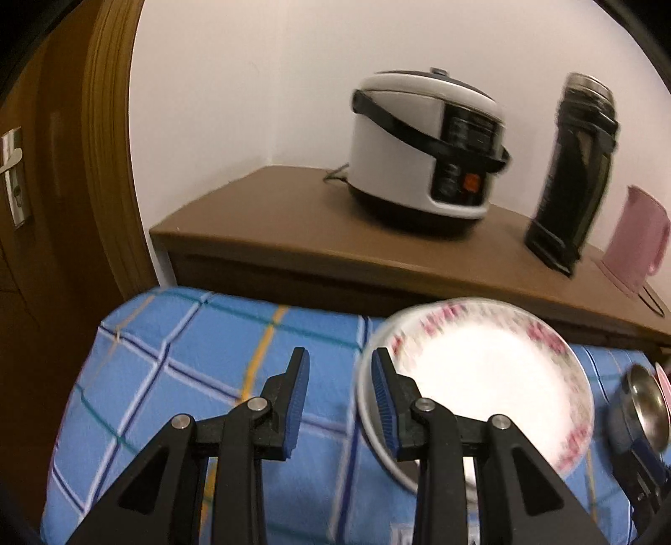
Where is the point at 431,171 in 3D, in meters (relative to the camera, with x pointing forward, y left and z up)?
(0.246, -0.101, 0.127)

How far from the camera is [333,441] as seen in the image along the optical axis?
0.484 ft

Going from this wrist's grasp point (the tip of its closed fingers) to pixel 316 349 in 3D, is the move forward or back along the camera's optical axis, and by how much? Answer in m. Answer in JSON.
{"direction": "forward", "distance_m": 0.077}

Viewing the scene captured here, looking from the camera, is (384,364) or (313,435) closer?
(384,364)

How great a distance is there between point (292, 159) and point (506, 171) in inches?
21.08

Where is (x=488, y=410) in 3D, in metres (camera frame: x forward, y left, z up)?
(0.164, -0.121, -0.098)

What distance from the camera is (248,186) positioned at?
0.414 m

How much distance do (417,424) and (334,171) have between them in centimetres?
53.6

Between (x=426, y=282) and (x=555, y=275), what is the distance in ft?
0.773

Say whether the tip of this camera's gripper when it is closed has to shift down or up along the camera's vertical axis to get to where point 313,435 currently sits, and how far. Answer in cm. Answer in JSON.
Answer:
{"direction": "down", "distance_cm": 6.2}

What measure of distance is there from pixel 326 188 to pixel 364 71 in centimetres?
31.9

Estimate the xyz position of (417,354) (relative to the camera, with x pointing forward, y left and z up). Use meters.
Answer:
(0.188, -0.062, -0.051)

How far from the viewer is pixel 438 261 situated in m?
0.259

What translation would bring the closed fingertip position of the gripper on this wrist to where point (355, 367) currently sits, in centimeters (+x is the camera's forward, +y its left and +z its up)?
(6.7, -1.5, -2.8)

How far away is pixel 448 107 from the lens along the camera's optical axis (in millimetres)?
201

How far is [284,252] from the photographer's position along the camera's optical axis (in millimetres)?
256

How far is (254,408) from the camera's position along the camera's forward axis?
7.5cm

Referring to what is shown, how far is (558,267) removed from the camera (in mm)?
287

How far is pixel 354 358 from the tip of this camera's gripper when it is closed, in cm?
7.9

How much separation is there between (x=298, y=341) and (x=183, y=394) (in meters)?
0.106

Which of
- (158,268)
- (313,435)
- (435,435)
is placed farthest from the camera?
(158,268)

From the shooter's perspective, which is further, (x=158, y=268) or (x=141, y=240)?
(x=158, y=268)

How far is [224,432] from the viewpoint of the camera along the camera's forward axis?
2.47 inches

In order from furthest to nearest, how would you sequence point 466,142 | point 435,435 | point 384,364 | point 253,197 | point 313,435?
1. point 253,197
2. point 466,142
3. point 313,435
4. point 384,364
5. point 435,435

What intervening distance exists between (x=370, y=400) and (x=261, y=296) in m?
0.179

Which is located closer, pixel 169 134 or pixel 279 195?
pixel 169 134

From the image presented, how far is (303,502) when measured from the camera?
11.2 centimetres
